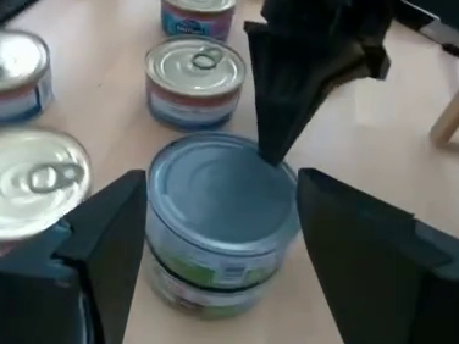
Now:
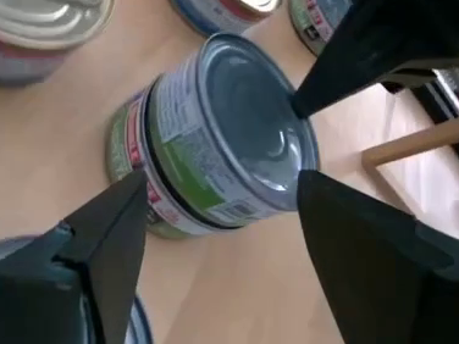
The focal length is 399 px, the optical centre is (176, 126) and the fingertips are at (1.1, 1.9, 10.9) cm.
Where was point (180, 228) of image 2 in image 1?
[220, 305]
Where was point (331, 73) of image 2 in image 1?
[268, 119]
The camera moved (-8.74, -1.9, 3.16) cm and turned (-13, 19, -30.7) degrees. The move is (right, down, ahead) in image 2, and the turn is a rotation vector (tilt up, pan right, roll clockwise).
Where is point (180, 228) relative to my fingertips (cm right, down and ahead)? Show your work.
Match in image 1: (220, 305)
Lens distortion: small
Without the rotation = (220, 305) rotated by (13, -19, 30.7) degrees = (20, 177)
Parallax in x = 20 - 180 = -160 px
Pixels from centre = 20 - 176 = -156 px
Depth = (focal length * move right - pixels from centre * move ahead) / parallax = (399 * (-8.74) - (-156) * 3.16) / (-160) = (-3487.26 - (-492.96)) / (-160) = -2994.3 / (-160) = 18.7 cm
Right of the camera = (x - centre x) * depth / focal length = (180 - 176) * 18.7 / 399 = 0.2 cm
Down from the camera = (y - centre y) * depth / focal length = (228 - 126) * 18.7 / 399 = 4.8 cm
Offset = (right, down, depth) - fingertips = (0.2, 4.8, 18.7) - (1.1, 1.9, 10.9) = (-0.9, 2.9, 7.8) cm
Would the fingertips close on that exact spot? no
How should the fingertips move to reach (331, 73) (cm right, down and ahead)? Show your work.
Match in image 1: (268, 119)
Lens distortion: small
Without the rotation = (268, 119) rotated by (13, -19, 30.7) degrees = (155, 45)
Parallax in x = 155 - 331 = -176 px
Pixels from centre = 155 - 176 = -21 px
Depth = (focal length * move right - pixels from centre * move ahead) / parallax = (399 * (-8.74) - (-21) * 3.16) / (-176) = (-3487.26 - (-66.36)) / (-176) = -3420.9 / (-176) = 19.4 cm
Right of the camera = (x - centre x) * depth / focal length = (331 - 176) * 19.4 / 399 = 7.5 cm
Down from the camera = (y - centre y) * depth / focal length = (73 - 126) * 19.4 / 399 = -2.6 cm
Offset = (right, down, depth) - fingertips = (7.5, -2.6, 19.4) - (1.1, 1.9, 10.9) = (6.4, -4.5, 8.5) cm
Would the fingertips close on that exact spot? no
